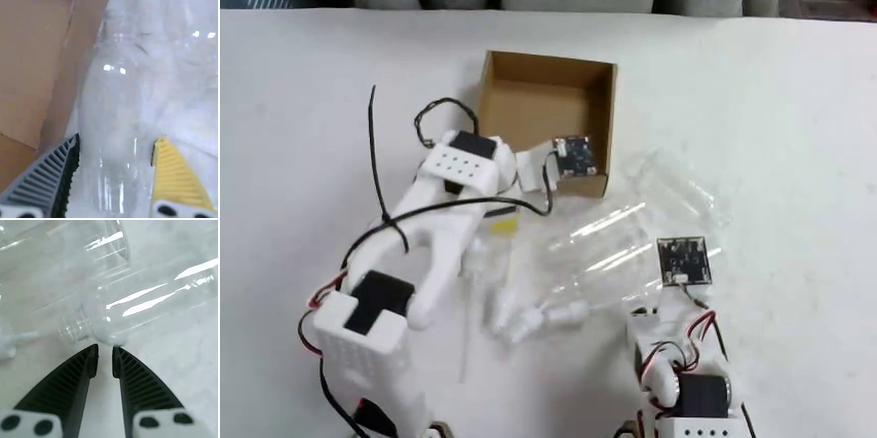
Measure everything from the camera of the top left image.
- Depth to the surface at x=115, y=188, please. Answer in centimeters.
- roughly 16.1 cm
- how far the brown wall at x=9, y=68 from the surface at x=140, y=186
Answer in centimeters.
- roughly 13.8 cm
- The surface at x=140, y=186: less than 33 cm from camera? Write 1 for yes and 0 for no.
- 1
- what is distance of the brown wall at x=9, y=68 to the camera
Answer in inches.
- roughly 6.4 in
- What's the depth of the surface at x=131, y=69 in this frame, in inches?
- roughly 5.4 in
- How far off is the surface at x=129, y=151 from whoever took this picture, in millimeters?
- roughly 150 mm
